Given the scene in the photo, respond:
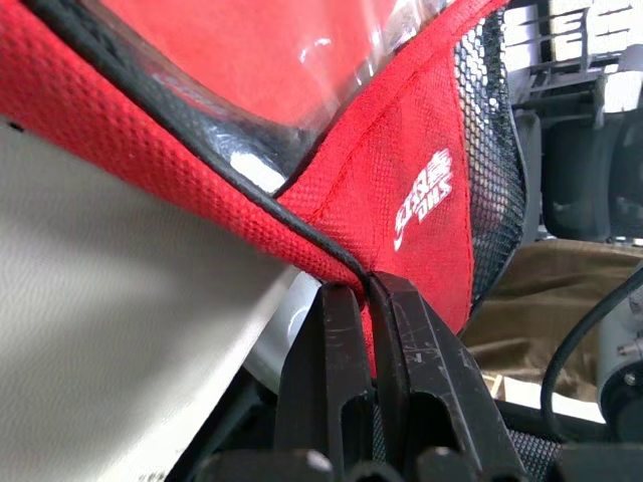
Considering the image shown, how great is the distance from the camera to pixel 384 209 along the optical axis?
112mm

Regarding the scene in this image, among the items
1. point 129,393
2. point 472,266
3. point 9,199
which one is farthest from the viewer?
point 472,266

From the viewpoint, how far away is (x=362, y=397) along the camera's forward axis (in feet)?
0.200

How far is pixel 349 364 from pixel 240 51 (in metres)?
0.065

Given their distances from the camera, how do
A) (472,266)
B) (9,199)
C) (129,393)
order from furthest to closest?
(472,266)
(129,393)
(9,199)

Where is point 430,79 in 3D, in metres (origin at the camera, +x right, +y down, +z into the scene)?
(0.035, -0.053, 0.127)

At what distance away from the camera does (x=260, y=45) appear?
0.085 m

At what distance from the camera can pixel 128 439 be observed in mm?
88

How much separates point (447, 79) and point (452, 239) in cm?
6.6

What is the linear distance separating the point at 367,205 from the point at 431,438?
0.057 meters

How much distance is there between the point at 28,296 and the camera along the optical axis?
0.221 feet

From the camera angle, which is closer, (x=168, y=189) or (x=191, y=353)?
(x=168, y=189)

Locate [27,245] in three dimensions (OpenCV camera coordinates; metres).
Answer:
(-0.050, 0.000, 0.066)

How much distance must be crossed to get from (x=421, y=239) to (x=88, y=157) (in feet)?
0.351

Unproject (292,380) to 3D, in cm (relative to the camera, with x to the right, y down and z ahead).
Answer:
(-0.5, 2.2, 6.4)

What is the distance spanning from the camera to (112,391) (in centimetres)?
8.2

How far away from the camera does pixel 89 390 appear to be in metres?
0.078

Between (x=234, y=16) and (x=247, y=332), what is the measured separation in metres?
0.074

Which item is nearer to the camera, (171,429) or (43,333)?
(43,333)

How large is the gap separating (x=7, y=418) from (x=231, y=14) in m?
0.086

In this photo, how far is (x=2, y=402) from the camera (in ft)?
0.222

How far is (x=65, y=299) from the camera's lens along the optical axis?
2.83 inches
